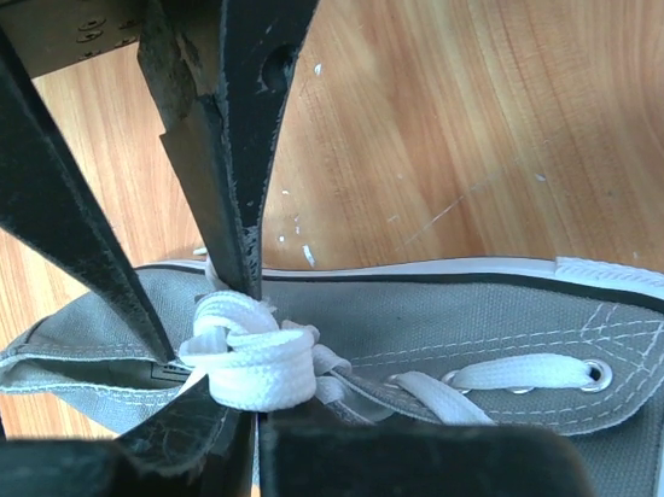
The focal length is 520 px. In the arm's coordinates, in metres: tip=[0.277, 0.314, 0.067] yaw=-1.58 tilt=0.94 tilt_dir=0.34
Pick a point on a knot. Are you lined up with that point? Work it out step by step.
Knot: pixel (244, 350)
Spot straight below the gripper: (259, 349)
Error right in the picture ≈ 0.018 m (as if seen from straight overhead; perspective puts the point's pixel left of the landing spot)
Error up in the picture ≈ 0.006 m
Picture right, in the arm's axes = (cos(yaw), sin(yaw)) = (cos(-1.58), sin(-1.58)) = (-0.009, -1.000)
Picture up, in the arm's axes = (-sin(yaw), cos(yaw)) = (1.000, -0.009)
Move = error right × picture right + error up × picture up = 0.018 × (-0.009, -1.000) + 0.006 × (1.000, -0.009) = (0.006, -0.018) m
Goal = tip + move = (0.277, 0.314) + (0.006, -0.018) = (0.283, 0.296) m
Length of the move = √(0.006² + (-0.018)²) = 0.019 m
Lined up (within 0.02 m)? 0.019 < 0.02, so yes
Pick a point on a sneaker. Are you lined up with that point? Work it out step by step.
Sneaker: pixel (606, 352)
Spot straight below the gripper: (259, 349)
Error right in the picture ≈ 0.087 m
Error up in the picture ≈ 0.002 m
Picture right, in the arm's axes = (cos(yaw), sin(yaw)) = (cos(-1.58), sin(-1.58)) = (-0.009, -1.000)
Picture up, in the arm's axes = (-sin(yaw), cos(yaw)) = (1.000, -0.009)
Move = error right × picture right + error up × picture up = 0.087 × (-0.009, -1.000) + 0.002 × (1.000, -0.009) = (0.001, -0.087) m
Goal = tip + move = (0.277, 0.314) + (0.001, -0.087) = (0.278, 0.227) m
Length of the move = √(0.001² + (-0.087)²) = 0.087 m
Lined up (within 0.02 m)? 0.087 ≥ 0.02, so no
